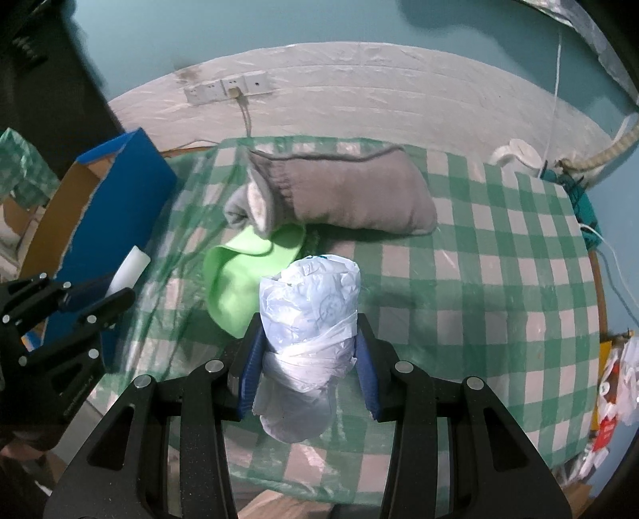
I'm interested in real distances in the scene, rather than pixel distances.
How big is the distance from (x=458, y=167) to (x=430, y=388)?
1.007ft

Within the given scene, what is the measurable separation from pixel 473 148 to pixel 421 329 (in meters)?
0.77

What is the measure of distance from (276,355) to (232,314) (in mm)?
137

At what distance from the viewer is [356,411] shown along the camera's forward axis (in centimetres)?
17.9

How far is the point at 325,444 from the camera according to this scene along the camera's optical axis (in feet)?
0.53

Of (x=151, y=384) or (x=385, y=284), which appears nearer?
(x=151, y=384)

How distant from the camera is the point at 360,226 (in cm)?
22.2

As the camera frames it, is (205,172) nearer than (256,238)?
No

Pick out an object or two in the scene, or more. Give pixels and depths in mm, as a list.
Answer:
- tube (127, 268): 153 mm
- green-checked tablecloth (479, 279): 223 mm
- grey fleece-lined slipper (344, 191): 203 mm
- open blue box (116, 207): 225 mm
- light green cloth (239, 275): 233 mm

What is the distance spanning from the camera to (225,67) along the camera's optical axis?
1.908ft

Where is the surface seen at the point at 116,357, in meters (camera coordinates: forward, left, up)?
(0.217, 0.237, -0.123)

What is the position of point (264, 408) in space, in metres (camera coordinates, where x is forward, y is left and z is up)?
(0.099, 0.021, -0.070)

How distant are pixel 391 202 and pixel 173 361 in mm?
269

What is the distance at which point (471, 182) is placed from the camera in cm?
26.3

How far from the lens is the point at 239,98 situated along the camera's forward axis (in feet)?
2.28

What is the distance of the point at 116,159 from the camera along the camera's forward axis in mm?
209

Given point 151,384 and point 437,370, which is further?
point 437,370

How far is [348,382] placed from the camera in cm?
19.5
